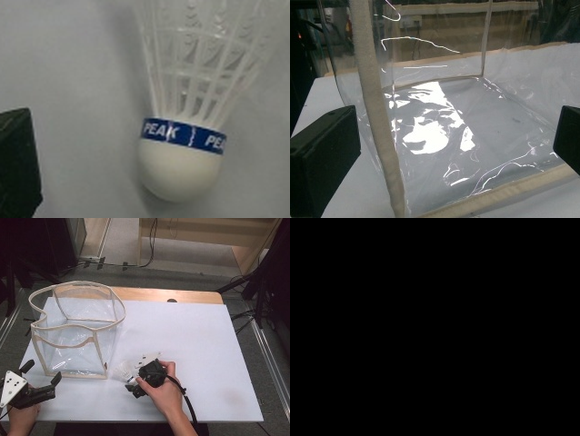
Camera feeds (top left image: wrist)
what is distance of the surface at (6,127) to the camera
[A] 0.021 metres [B] 0.041 metres [C] 0.082 metres [D] 0.164 metres
[C]
What is the range offset of the surface at (110,100) behind the surface at (11,168)?
[A] 0.120 metres [B] 0.029 metres [C] 0.242 metres [D] 0.059 metres
[D]
Is the surface at (67,103) less than 0.22 metres away from where the picture was taken?
[A] Yes [B] No
[A]
Is the surface at (4,144) or is the surface at (177,114) the farther one from the camera?
[A] the surface at (177,114) [B] the surface at (4,144)
[A]
Distance from the surface at (229,105) to the surface at (6,127)?
[A] 0.016 metres [B] 0.059 metres [C] 0.031 metres [D] 0.008 metres
[B]
